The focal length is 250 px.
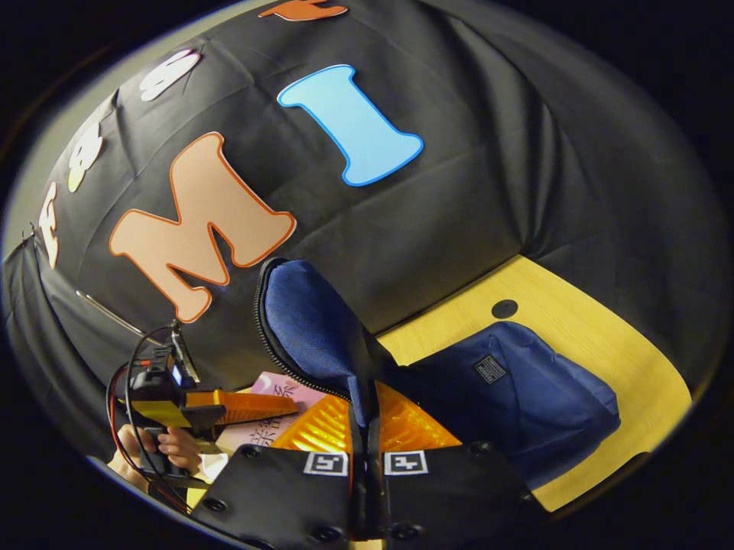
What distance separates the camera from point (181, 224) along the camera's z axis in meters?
0.34

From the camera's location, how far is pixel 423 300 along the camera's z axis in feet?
1.63

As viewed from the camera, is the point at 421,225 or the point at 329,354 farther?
the point at 421,225

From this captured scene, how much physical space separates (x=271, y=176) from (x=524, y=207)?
49.4cm

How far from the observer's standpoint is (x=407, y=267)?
45.1 cm

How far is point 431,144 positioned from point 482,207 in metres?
0.16

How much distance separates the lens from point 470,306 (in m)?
0.45

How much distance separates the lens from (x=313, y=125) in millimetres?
326

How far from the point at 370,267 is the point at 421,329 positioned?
176mm

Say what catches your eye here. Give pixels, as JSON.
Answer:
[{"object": "pink book", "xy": [279, 389]}]

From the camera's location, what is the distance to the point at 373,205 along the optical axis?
1.285 ft

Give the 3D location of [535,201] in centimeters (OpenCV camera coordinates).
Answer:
(36.3, -18.4, 41.4)

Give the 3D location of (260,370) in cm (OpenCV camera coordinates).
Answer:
(-27.5, 27.5, 54.1)

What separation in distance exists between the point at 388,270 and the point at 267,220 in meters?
0.24

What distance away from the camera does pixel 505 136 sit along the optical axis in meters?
0.35

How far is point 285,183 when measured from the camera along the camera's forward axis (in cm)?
35.5

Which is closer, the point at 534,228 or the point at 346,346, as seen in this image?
the point at 346,346

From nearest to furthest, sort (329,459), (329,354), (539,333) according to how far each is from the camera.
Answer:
(329,459) < (329,354) < (539,333)
